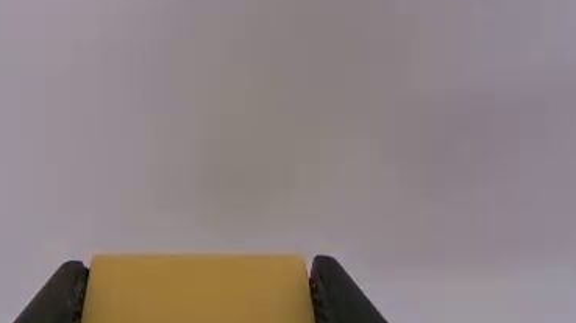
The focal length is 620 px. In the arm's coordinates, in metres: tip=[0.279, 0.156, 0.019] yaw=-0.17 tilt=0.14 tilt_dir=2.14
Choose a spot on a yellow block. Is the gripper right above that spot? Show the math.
Yellow block: pixel (195, 322)
Going straight down, the gripper lands at: (201, 295)
Gap right in the image ≈ 0.000 m
Gap up in the image ≈ 0.006 m, after correcting for the viewing angle (in raw pixels, the point is below the landing spot)
Image right, in the arm's axes = (cos(yaw), sin(yaw)) = (cos(-0.17), sin(-0.17)) = (0.986, -0.169)
Image up, in the arm's axes = (-sin(yaw), cos(yaw)) = (0.169, 0.986)
Move = gap right · image right + gap up · image up = 0.000 · (0.986, -0.169) + 0.006 · (0.169, 0.986) = (0.001, 0.006) m
New position = tip + move = (0.279, 0.156) + (0.001, 0.006) = (0.280, 0.162) m
Length of the move = √(0.001² + 0.006²) = 0.006 m
Lined up (within 0.02 m)? 0.006 < 0.02, so yes
